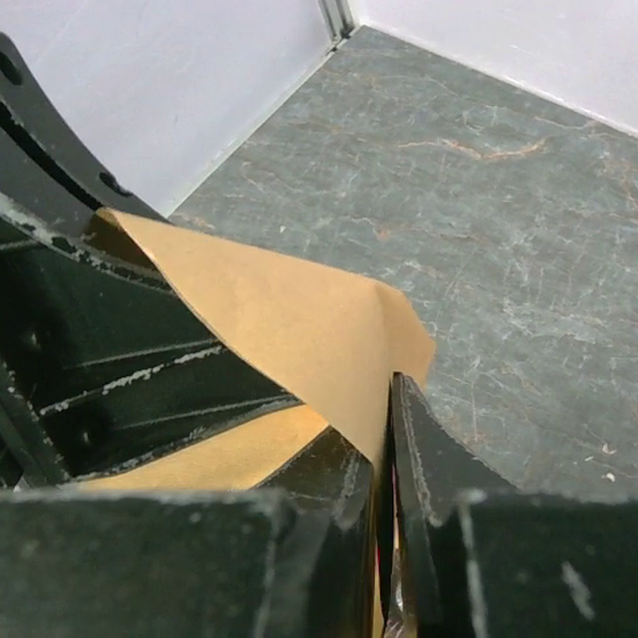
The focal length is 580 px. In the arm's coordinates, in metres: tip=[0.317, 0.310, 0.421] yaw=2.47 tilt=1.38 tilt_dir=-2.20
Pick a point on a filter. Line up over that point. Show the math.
Filter: pixel (286, 320)
Where the gripper would land: (385, 387)
Offset right in the image ≈ -0.012 m
Offset up in the image ≈ -0.001 m
Image right, in the arm's axes = (cos(yaw), sin(yaw)) = (cos(2.47), sin(2.47)) = (-0.783, 0.622)
Image up, in the arm's axes = (-sin(yaw), cos(yaw)) = (-0.622, -0.783)
Move = offset right * image right + offset up * image up = -0.012 * (-0.783, 0.622) + (-0.001) * (-0.622, -0.783) = (0.010, -0.007) m
Target = tip + move = (0.317, 0.310) + (0.010, -0.007) = (0.327, 0.303) m
Distance to move = sqrt(0.010^2 + (-0.007)^2) = 0.012 m
Lined up before the move (within 0.02 m)? 0.012 < 0.02, so yes
